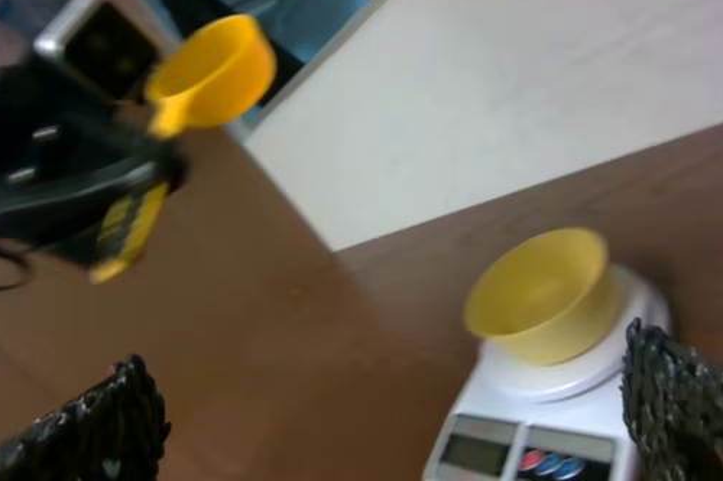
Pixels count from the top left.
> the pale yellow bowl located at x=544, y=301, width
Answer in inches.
4.3 in wide.
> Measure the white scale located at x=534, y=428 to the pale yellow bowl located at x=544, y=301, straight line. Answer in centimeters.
My estimate is 10.9 cm.
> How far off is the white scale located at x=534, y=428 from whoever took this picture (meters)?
The camera is 0.327 m from the white scale located at x=534, y=428.
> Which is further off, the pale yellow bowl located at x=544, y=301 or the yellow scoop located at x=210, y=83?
Looks like the pale yellow bowl.
